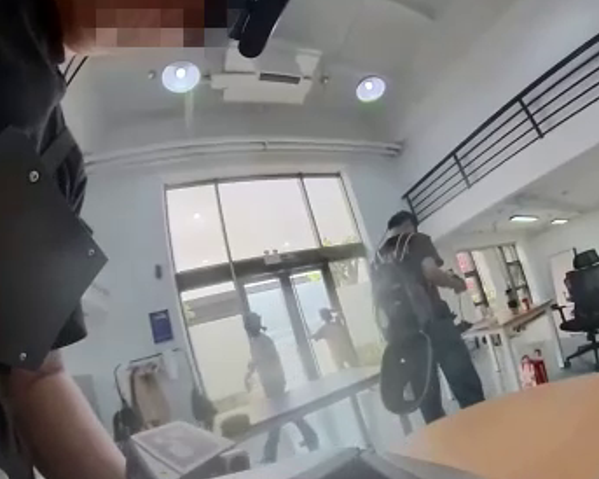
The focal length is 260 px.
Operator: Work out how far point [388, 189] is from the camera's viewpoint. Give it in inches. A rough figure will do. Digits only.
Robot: 295
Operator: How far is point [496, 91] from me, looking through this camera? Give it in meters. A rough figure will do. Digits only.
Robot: 4.44
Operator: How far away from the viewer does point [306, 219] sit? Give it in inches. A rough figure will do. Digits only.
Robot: 268
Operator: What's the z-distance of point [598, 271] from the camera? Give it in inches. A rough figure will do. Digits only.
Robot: 85
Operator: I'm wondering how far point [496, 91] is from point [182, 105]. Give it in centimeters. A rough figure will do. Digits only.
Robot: 667
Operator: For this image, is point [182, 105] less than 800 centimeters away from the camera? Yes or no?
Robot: yes
